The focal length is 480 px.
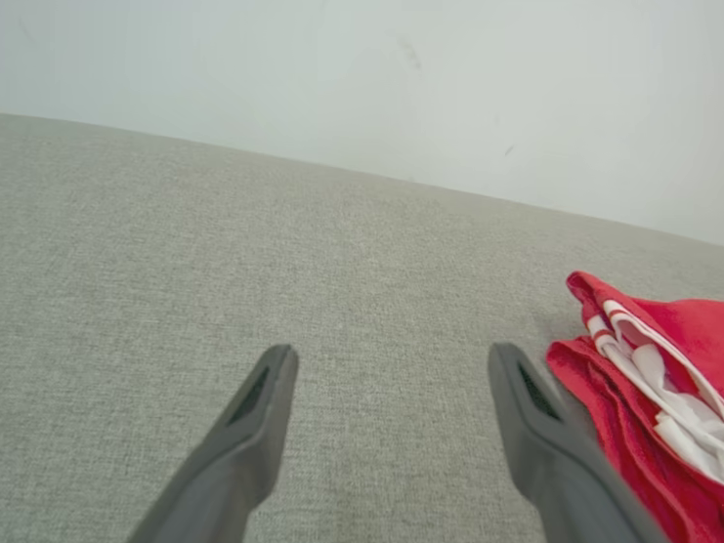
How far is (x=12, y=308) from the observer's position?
20.3 centimetres

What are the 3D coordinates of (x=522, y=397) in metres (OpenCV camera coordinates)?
(0.027, 0.022, 0.081)

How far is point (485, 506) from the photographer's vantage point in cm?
17.2

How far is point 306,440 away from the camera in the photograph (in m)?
0.178

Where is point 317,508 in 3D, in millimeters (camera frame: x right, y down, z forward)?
(-15, 80, 161)

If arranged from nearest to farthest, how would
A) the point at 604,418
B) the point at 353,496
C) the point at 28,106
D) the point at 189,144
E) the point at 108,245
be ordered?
the point at 353,496, the point at 604,418, the point at 108,245, the point at 189,144, the point at 28,106

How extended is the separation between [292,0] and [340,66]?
0.276 feet

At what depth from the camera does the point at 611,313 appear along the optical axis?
0.710 ft

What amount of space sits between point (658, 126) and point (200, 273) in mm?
642

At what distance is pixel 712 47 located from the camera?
57.4 centimetres

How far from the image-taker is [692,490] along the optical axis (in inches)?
7.00

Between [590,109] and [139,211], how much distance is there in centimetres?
56.6

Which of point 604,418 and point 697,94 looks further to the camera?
point 697,94

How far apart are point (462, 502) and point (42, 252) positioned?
221mm

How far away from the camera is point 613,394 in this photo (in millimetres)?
208

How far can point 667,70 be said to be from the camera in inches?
23.24

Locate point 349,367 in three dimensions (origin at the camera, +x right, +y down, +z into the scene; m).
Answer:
(-0.006, 0.041, 0.208)

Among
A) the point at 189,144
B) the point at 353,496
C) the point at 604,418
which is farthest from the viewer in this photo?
the point at 189,144

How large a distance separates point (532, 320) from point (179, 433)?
0.606 feet

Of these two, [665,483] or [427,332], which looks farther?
[427,332]

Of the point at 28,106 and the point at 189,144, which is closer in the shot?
the point at 189,144

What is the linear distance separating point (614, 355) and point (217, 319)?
179 mm

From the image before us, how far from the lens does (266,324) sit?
0.219 metres
